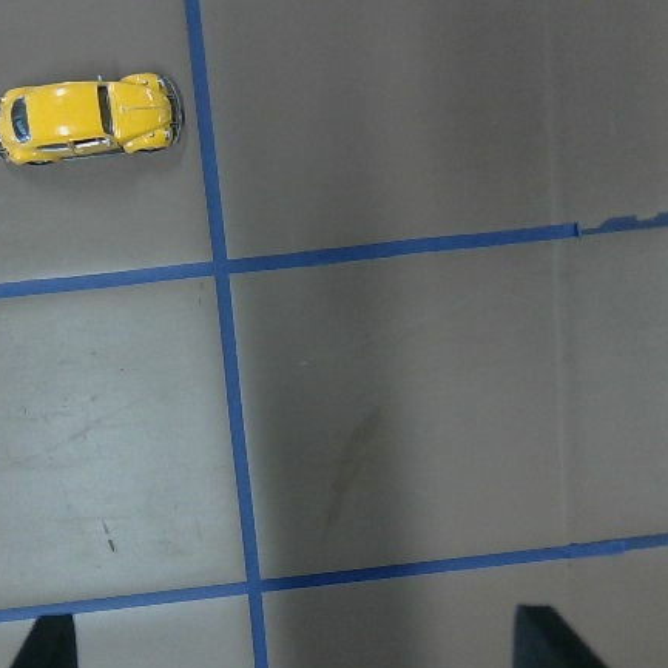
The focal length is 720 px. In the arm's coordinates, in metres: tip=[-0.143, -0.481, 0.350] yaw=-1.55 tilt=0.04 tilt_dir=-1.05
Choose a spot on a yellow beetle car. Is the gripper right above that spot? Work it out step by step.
Yellow beetle car: at (70, 121)
Spot straight below the gripper: (238, 403)
Gap right in the image ~ -0.104 m
Gap up in the image ~ 0.190 m
Image right, in the arm's axes = (cos(yaw), sin(yaw)) = (cos(-1.55), sin(-1.55)) = (0.021, -1.000)
Image up, in the arm's axes = (-sin(yaw), cos(yaw)) = (1.000, 0.021)
Move = gap right * image right + gap up * image up = -0.104 * (0.021, -1.000) + 0.190 * (1.000, 0.021) = (0.188, 0.108) m
Goal = tip + move = (-0.143, -0.481) + (0.188, 0.108) = (0.045, -0.373) m
Length of the move = sqrt(0.188**2 + 0.108**2) = 0.217 m
Lined up (within 0.02 m)? 0.217 >= 0.02, so no
